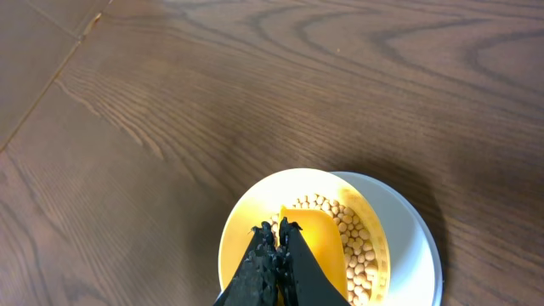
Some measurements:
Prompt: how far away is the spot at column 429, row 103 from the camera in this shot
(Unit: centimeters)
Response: Somewhere near 26.2 cm.

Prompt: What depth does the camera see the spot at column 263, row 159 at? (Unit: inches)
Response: It's roughly 12.6 in from the lens.

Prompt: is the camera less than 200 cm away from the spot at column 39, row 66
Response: yes

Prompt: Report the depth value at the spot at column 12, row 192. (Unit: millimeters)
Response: Around 545 mm.

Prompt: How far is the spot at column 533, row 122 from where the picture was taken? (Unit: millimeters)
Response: 220 mm, roughly.

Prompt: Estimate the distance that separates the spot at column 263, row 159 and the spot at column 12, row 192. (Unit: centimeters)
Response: About 55.9 cm apart.

